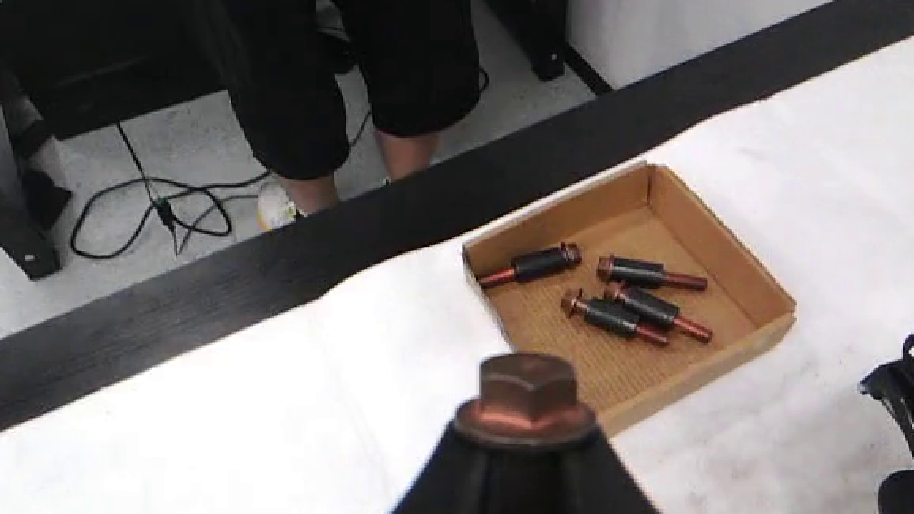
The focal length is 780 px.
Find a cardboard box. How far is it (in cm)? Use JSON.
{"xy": [744, 271], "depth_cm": 50.7}
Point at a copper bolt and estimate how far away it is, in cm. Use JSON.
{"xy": [525, 393], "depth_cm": 10.4}
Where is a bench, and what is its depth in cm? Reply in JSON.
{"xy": [239, 294], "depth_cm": 54.3}
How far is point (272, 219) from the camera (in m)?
1.475
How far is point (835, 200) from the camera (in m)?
0.578
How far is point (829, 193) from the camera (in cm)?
58.3
